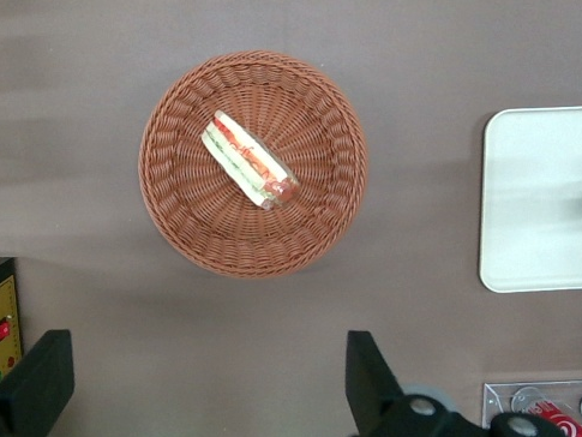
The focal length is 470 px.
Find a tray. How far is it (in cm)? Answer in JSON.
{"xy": [545, 195], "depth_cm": 64.7}
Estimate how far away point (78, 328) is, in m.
0.664
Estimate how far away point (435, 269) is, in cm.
66.3
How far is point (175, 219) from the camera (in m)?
0.600
